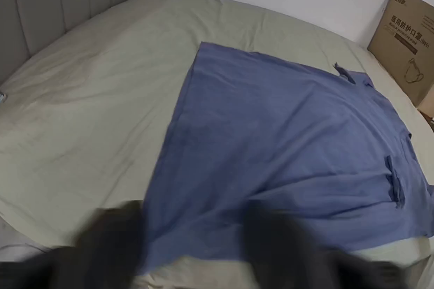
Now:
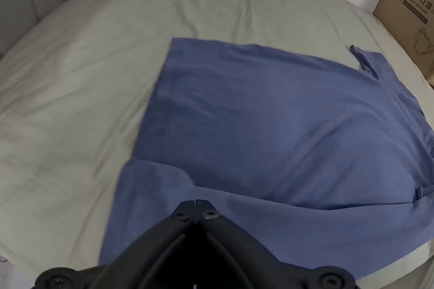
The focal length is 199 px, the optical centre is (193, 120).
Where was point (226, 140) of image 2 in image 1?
[233, 137]
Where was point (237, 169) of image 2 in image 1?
[241, 158]
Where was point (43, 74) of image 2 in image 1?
[75, 75]
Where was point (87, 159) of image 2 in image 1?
[118, 142]
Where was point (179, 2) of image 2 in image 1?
[193, 32]
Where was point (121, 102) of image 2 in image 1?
[148, 103]
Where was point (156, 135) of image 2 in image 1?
[177, 129]
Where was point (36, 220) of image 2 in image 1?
[63, 189]
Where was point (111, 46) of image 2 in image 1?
[137, 60]
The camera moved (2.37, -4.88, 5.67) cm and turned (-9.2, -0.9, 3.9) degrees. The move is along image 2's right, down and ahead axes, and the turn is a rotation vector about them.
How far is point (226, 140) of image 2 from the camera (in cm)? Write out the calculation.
Same point in image 1: (233, 137)
Lens distortion: small
With the camera's turn undone = (233, 137) rotated by (9.2, 0.9, -3.9) degrees = (236, 102)
Parallax in y = 102 - 140 = -38 px
Pixels from centre = 102 - 120 = -18 px
Depth = (focal length * move down - pixels from centre * move ahead) / parallax = (199 * (-4.88) - (-18) * 5.67) / (-38) = (-971.12 - (-102.06)) / (-38) = -869.06 / (-38) = 22.9 cm
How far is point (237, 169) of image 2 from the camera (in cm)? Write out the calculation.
Same point in image 1: (241, 158)
Lens distortion: small
With the camera's turn undone = (241, 158) rotated by (9.2, 0.9, -3.9) degrees = (245, 122)
Parallax in y = 122 - 169 = -47 px
Pixels from centre = 122 - 120 = 2 px
Depth = (focal length * move down - pixels from centre * move ahead) / parallax = (199 * (-4.88) - 2 * 5.67) / (-47) = (-971.12 - 11.34) / (-47) = -982.46 / (-47) = 20.9 cm
